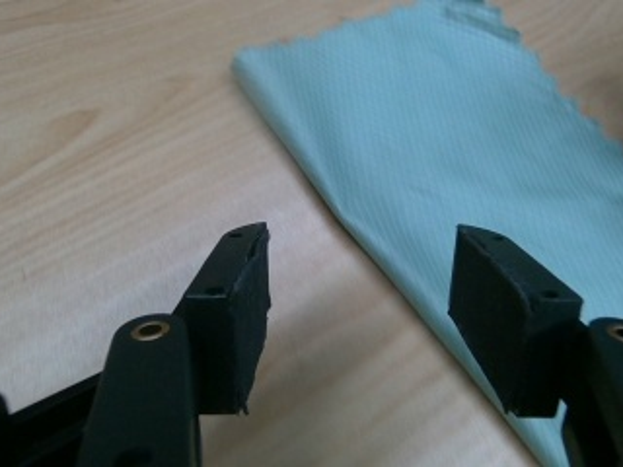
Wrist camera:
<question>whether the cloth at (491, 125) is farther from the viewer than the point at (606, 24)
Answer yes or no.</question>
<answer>No.</answer>
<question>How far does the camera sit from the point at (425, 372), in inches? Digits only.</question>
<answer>5.0</answer>
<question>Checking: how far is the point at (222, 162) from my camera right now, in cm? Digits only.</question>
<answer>15.0</answer>
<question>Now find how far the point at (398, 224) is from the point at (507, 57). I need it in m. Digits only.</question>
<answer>0.114</answer>
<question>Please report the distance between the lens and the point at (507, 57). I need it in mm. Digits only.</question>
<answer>198</answer>
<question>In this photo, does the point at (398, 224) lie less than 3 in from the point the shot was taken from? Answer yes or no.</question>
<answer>No.</answer>
